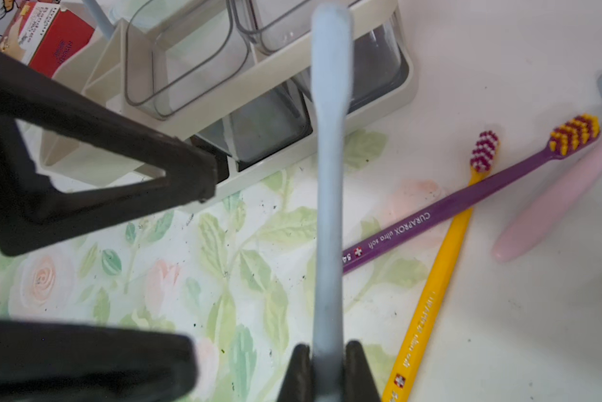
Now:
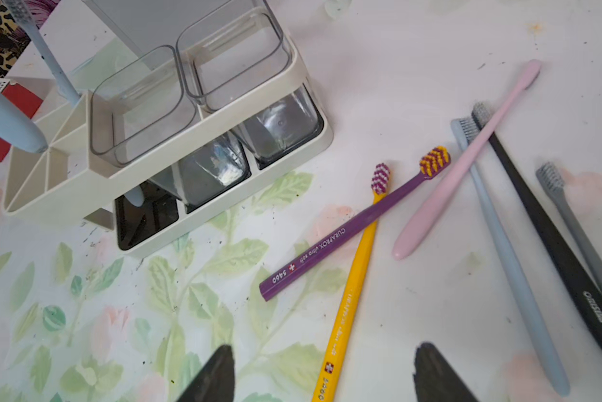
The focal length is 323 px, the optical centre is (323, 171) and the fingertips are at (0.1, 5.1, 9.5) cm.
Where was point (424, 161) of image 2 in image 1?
[558, 134]
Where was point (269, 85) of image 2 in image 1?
[347, 18]
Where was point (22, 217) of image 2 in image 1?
[61, 172]
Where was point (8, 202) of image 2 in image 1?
[45, 155]
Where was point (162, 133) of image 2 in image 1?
[209, 79]
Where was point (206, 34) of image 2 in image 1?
out of view
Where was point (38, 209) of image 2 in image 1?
[76, 164]
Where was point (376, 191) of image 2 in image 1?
[476, 168]
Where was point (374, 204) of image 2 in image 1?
[472, 185]
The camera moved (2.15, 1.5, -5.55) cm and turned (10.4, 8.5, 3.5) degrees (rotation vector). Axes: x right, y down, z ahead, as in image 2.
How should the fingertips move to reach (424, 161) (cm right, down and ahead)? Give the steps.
Same point in image 1: (558, 134)
Lens distortion: small
Corrected for the turn = (558, 134) rotated by (-10.4, -8.5, -3.5) degrees = (489, 182)
Shift in x = 489 − 424 = 65 px
Pixels from centre = 489 − 323 = 166 px
Depth = (focal length × move right − pixels from centre × move ahead) / shift = (323 × 2.15 − 166 × (-5.55)) / 65 = (694.45 − (-921.3)) / 65 = 1615.75 / 65 = 24.9 cm
Right of the camera = (x − centre x) × depth / focal length = (424 − 323) × 24.9 / 323 = 7.8 cm
Down from the camera = (y − centre y) × depth / focal length = (161 − 171) × 24.9 / 323 = -0.8 cm
Offset = (right, down, depth) − fingertips = (7.8, -0.8, 24.9) − (0.1, 5.1, 9.5) = (7.7, -5.9, 15.4) cm
Between the fingers? no
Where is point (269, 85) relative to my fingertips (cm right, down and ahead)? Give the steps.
Same point in image 1: (347, 18)
Lens distortion: small
Corrected for the turn = (347, 18) rotated by (-10.4, -8.5, -3.5) degrees = (292, 85)
Shift in x = 292 − 269 = 23 px
Pixels from centre = 292 − 323 = -31 px
Depth = (focal length × move right − pixels from centre × move ahead) / shift = (323 × 2.15 − (-31) × (-5.55)) / 23 = (694.45 − 172.05) / 23 = 522.4 / 23 = 22.7 cm
Right of the camera ≈ -3.8 cm
Down from the camera ≈ -5.6 cm
Offset = (right, down, depth) − fingertips = (-3.8, -5.6, 22.7) − (0.1, 5.1, 9.5) = (-3.9, -10.7, 13.2) cm
Between the fingers? no
